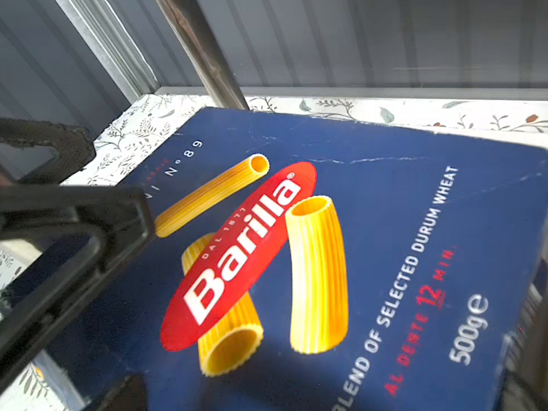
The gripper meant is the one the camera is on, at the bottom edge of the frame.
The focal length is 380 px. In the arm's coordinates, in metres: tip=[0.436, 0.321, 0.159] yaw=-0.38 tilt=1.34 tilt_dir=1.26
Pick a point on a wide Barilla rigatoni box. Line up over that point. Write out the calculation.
Wide Barilla rigatoni box: pixel (313, 311)
Where the gripper would land: (322, 404)
Error right in the image ≈ -0.002 m
Error up in the image ≈ 0.026 m
Image right, in the arm's axes = (cos(yaw), sin(yaw)) = (cos(-0.38), sin(-0.38)) = (0.929, -0.371)
Image up, in the arm's axes = (-sin(yaw), cos(yaw)) = (0.371, 0.929)
Move = error right · image right + error up · image up = -0.002 · (0.929, -0.371) + 0.026 · (0.371, 0.929) = (0.008, 0.025) m
Goal = tip + move = (0.436, 0.321) + (0.008, 0.025) = (0.444, 0.346) m
Distance to move = √(0.008² + 0.025²) = 0.026 m
Already lined up (within 0.02 m)? 0.026 ≥ 0.02, so no
